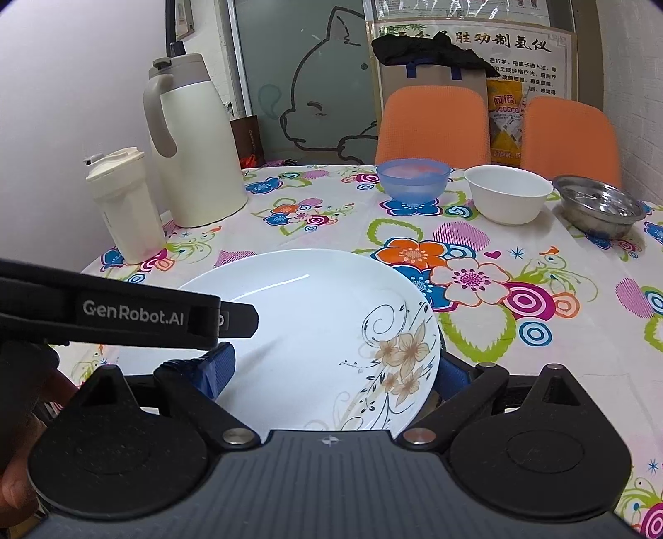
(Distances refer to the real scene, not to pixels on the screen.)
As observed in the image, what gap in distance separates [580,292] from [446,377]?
0.716ft

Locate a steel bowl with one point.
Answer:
(599, 205)

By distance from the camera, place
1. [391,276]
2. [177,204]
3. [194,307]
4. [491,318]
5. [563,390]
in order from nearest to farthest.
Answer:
1. [563,390]
2. [194,307]
3. [391,276]
4. [491,318]
5. [177,204]

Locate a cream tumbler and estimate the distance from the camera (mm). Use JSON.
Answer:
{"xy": [122, 203], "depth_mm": 323}

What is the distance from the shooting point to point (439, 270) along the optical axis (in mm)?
280

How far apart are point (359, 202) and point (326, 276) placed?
0.879 ft

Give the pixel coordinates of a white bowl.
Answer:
(508, 193)

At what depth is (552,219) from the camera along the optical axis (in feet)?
1.098

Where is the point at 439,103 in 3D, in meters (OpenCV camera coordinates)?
(0.343, -0.531, 0.841)

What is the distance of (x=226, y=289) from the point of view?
7.64 inches

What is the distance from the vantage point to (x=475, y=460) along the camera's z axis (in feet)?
0.147

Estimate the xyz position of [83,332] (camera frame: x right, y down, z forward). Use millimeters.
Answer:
(-73, 18, 68)

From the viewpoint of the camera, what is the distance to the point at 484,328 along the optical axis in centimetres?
21.1

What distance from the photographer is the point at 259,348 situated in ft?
0.557

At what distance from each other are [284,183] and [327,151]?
1214 mm

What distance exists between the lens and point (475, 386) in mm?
77

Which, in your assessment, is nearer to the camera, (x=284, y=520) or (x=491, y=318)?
(x=284, y=520)

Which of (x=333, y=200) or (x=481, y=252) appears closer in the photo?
(x=481, y=252)

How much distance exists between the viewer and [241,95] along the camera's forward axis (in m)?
1.620

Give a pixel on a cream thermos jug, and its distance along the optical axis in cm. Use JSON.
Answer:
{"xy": [195, 141], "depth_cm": 37.8}

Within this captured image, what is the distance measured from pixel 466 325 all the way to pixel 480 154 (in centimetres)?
79.0

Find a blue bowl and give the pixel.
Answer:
[412,178]
